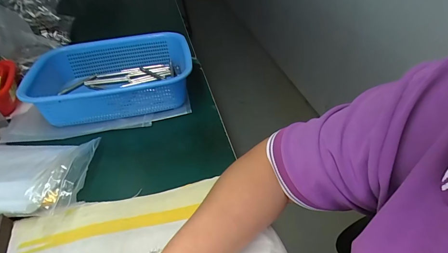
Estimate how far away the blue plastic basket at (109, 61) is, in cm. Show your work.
Endpoints: (16, 94), (192, 67)
Actual size ≈ 34.8 cm
Size in the image = sqrt((192 - 16)^2 + (94 - 67)^2) = 178 px
Focal length ≈ 280 px
Depth = focal length * actual size / size in the image = 280 * 34.8 / 178 = 54.7 cm
